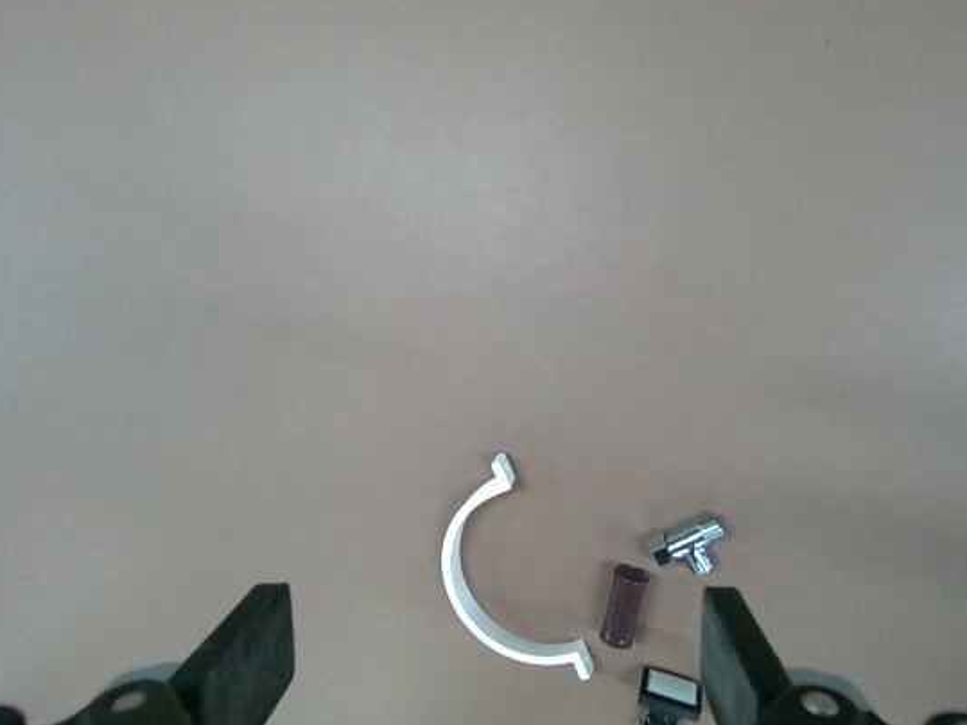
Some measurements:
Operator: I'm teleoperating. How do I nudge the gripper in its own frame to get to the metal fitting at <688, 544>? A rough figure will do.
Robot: 5 inches right, then 4 inches down, then 15 inches forward.
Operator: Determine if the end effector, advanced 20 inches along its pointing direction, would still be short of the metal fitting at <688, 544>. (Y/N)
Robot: N.
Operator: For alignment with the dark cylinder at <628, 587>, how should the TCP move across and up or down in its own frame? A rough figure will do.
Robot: 3 inches right, then 6 inches down.
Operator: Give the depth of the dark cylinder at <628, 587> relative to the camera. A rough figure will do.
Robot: 22 inches.
